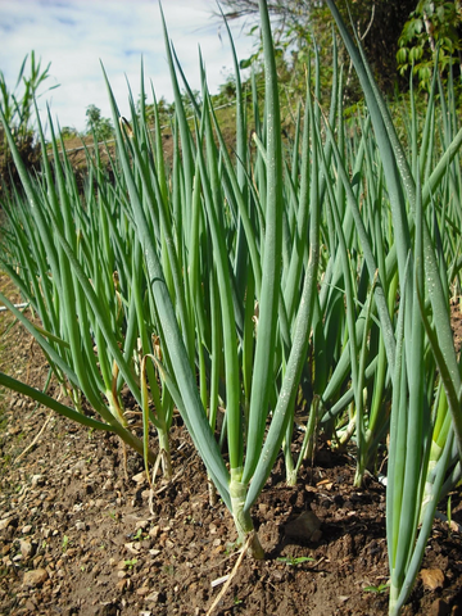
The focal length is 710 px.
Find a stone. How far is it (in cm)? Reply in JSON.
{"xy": [304, 528], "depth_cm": 67.1}
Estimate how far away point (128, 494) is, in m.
0.804
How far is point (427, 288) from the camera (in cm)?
50.3
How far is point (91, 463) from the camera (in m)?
0.887
